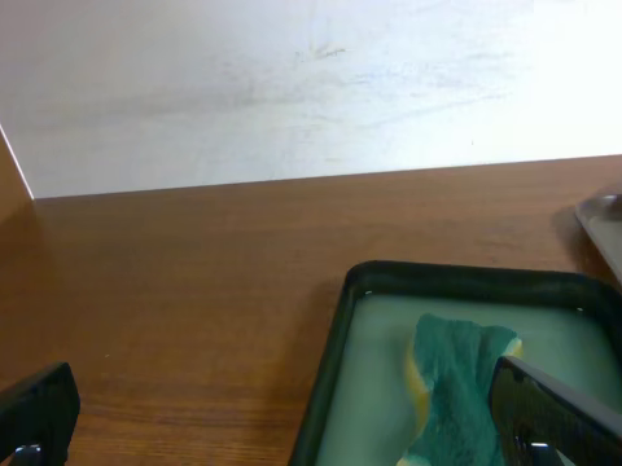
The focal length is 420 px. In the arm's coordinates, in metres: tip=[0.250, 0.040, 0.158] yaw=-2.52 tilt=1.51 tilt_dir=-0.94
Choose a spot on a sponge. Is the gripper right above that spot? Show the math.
Sponge: pixel (456, 376)
Spot straight below the gripper: below the picture
Error right in the picture ≈ 0.088 m
Error up in the picture ≈ 0.114 m
Picture right, in the arm's axes = (cos(yaw), sin(yaw)) = (cos(-2.52), sin(-2.52)) = (-0.813, -0.582)
Picture up, in the arm's axes = (-sin(yaw), cos(yaw)) = (0.582, -0.813)
Move = error right × picture right + error up × picture up = 0.088 × (-0.813, -0.582) + 0.114 × (0.582, -0.813) = (-0.005, -0.144) m
Goal = tip + move = (0.250, 0.040) + (-0.005, -0.144) = (0.245, -0.104) m
Distance to move = √((-0.005)² + (-0.144)²) = 0.144 m
Lined up (within 0.02 m)? 0.144 ≥ 0.02, so no
